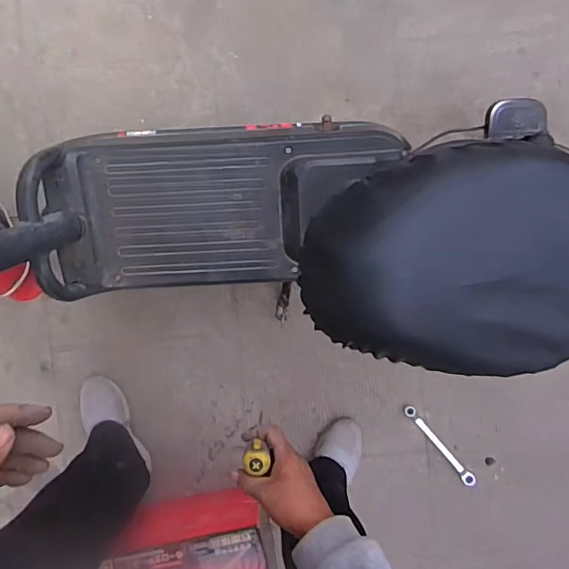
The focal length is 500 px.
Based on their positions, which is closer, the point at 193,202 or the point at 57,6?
the point at 193,202

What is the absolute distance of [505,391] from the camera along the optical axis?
1143 millimetres

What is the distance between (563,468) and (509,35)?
1007 mm

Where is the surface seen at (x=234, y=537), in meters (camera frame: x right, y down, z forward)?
(-0.091, 0.461, 0.916)

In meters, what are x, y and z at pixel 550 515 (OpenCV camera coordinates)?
(0.629, 0.546, 1.186)

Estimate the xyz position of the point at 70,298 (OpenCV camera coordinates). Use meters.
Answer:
(-0.335, 0.022, 0.785)

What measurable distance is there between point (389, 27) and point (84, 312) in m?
0.888

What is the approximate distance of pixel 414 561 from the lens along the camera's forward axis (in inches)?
44.43

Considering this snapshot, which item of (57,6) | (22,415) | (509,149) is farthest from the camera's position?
(57,6)

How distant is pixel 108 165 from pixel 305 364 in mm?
572

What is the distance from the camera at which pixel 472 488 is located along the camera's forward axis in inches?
44.14

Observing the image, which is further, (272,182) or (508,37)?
(508,37)

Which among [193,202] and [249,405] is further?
[249,405]

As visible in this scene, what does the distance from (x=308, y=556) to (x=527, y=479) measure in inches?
34.61

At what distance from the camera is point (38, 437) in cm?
37.8

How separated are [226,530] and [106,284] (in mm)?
499

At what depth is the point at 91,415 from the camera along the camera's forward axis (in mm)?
1031

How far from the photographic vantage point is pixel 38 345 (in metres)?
1.048

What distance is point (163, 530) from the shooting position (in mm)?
908

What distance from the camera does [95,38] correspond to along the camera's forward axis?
104.5 cm

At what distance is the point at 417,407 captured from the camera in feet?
3.622

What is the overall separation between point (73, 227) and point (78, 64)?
19.14 inches

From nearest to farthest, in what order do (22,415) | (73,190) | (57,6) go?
(22,415)
(73,190)
(57,6)
